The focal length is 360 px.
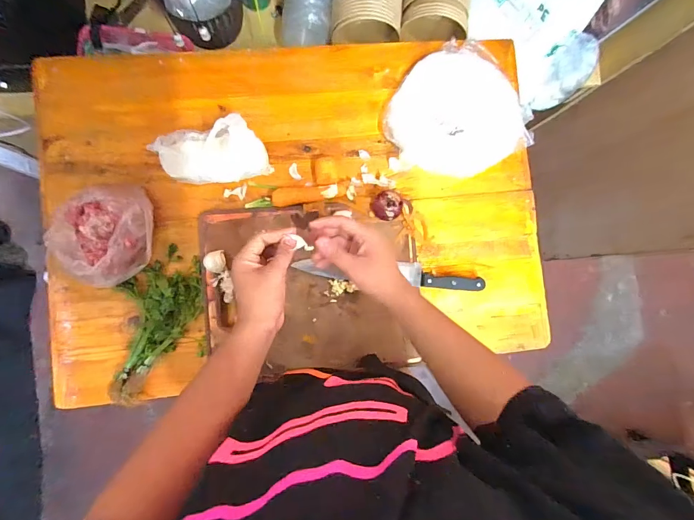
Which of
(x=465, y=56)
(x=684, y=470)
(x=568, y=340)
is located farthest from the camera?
(x=568, y=340)

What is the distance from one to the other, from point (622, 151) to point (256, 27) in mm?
1123

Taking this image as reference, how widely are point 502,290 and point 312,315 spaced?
0.349 meters

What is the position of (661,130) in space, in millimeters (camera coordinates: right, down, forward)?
(866, -356, 1001)

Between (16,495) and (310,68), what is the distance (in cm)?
154.0

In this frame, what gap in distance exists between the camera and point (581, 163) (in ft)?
4.185

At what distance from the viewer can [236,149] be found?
0.560m

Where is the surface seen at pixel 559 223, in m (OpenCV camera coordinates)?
(0.829, -0.143, 1.417)

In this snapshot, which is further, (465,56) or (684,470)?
(684,470)

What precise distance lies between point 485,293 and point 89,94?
2.544 feet

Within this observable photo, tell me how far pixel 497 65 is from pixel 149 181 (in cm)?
66.6

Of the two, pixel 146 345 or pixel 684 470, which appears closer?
pixel 146 345

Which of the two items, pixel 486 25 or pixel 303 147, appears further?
pixel 486 25

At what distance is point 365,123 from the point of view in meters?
0.677

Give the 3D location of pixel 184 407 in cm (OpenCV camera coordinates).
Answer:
(-15.8, 14.4, 35.3)

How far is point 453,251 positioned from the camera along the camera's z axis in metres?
0.677

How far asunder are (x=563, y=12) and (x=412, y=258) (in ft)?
2.175

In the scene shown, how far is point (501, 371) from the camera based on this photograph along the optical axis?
39.6cm

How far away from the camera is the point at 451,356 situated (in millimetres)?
418

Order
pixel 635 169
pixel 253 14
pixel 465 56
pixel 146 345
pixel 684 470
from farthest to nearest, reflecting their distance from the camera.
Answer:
pixel 684 470, pixel 635 169, pixel 253 14, pixel 465 56, pixel 146 345

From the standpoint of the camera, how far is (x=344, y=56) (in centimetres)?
67.3

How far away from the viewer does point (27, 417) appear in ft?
3.964

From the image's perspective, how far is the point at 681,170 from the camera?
37.57 inches
